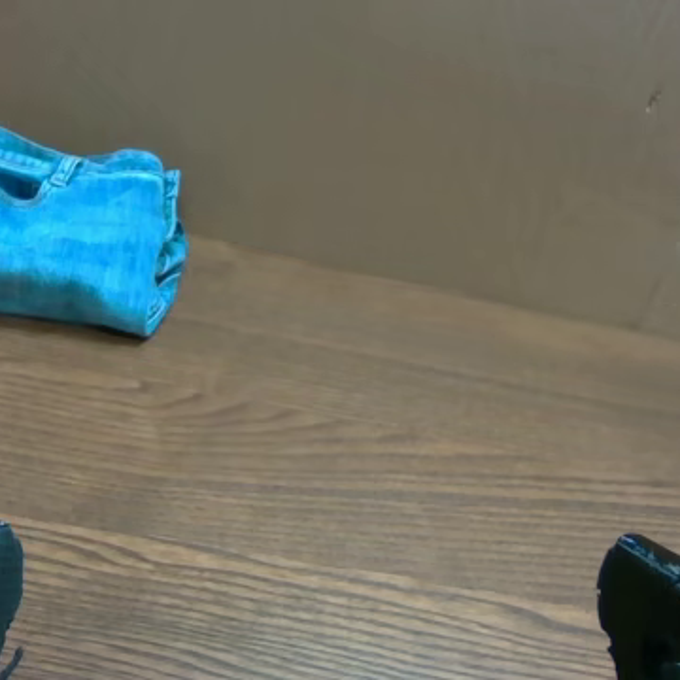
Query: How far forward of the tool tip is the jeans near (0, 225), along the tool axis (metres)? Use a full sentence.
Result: The axial distance from the jaws to the jeans near (0, 225) is 0.348 metres.
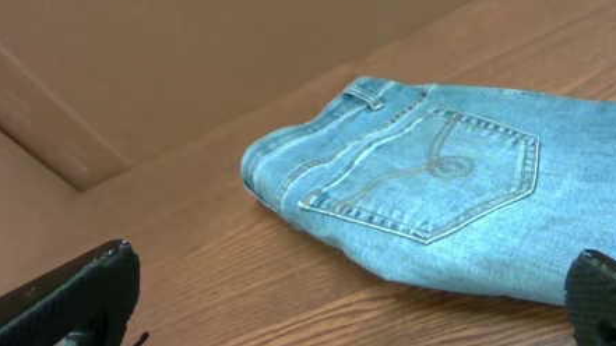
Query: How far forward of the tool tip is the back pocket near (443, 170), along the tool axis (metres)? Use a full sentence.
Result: The axial distance from the jaws to the back pocket near (443, 170) is 0.183 metres.
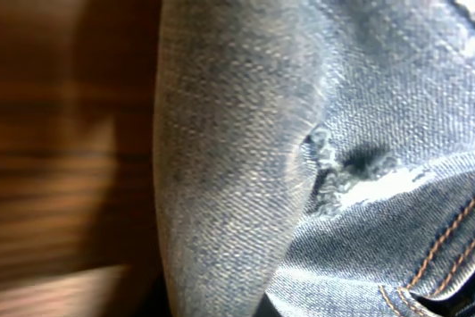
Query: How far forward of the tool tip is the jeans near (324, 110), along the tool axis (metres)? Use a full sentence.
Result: The axial distance from the jaws to the jeans near (324, 110) is 0.018 metres.
